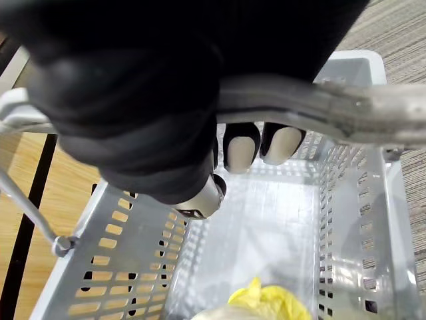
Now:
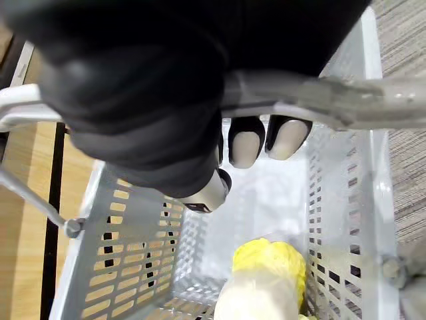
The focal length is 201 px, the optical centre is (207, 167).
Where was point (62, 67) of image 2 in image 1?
on the gripper
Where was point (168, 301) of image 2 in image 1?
out of view
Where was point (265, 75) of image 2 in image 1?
on the gripper
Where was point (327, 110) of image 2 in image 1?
on the gripper
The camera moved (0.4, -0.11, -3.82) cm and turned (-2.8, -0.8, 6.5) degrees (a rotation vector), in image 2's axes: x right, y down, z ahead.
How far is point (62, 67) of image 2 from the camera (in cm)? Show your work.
Same point in image 1: it moves with the camera, so can't triangulate
Depth ~ 4.2 cm
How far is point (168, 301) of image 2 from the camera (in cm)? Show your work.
Same point in image 1: out of view, so can't triangulate
Depth ~ 31.7 cm
